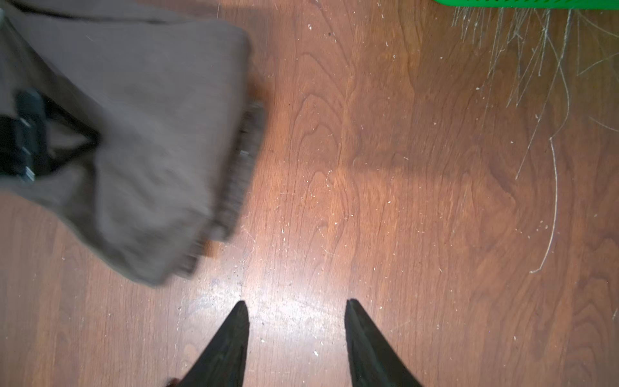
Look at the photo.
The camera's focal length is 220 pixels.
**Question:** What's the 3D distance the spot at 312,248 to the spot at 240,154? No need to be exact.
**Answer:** 0.12 meters.

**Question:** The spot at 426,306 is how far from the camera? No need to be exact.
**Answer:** 0.21 meters.

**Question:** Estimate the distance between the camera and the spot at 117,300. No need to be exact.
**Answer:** 0.25 meters.

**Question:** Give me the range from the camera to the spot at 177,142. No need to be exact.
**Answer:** 0.21 meters.

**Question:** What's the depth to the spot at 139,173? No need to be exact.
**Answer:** 0.22 meters.

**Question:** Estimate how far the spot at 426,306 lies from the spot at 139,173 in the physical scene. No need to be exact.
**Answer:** 0.31 meters.

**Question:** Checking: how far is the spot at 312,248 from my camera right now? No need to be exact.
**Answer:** 0.22 meters.

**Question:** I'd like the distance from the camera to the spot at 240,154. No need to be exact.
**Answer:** 0.23 meters.

